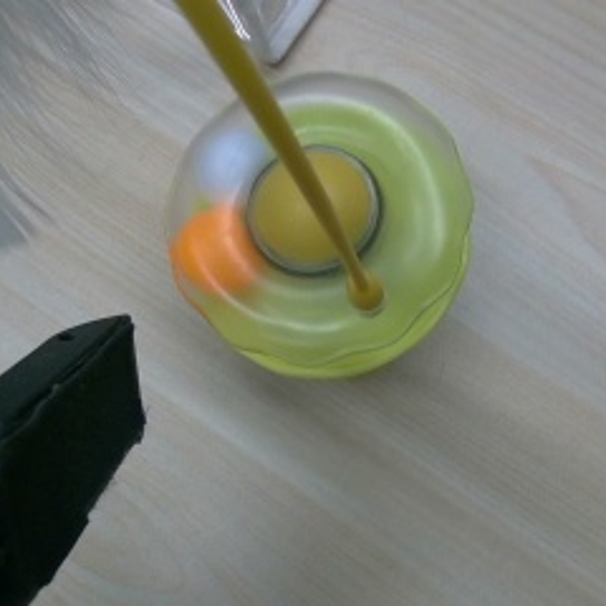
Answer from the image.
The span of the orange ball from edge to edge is 24 millimeters.
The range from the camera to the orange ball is 151 millimeters.
